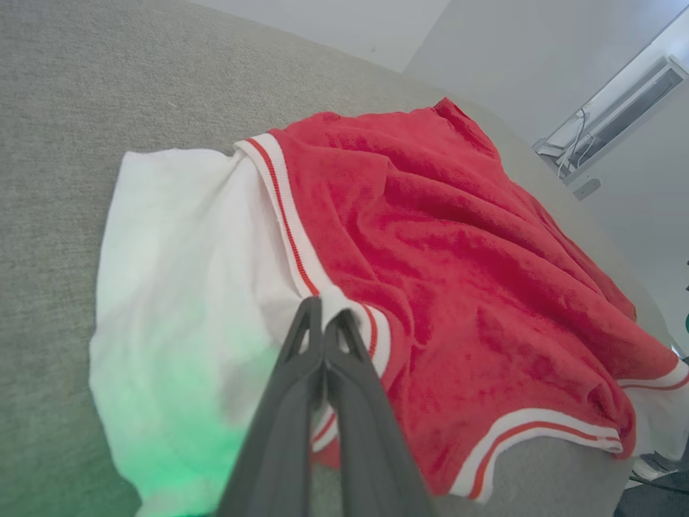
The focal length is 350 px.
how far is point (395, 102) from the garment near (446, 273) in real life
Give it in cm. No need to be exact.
19
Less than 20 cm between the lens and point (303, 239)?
Yes.
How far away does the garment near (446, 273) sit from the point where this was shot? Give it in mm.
195
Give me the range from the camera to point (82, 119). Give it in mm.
137
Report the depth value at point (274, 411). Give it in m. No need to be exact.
0.06
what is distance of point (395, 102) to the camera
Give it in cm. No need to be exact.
31
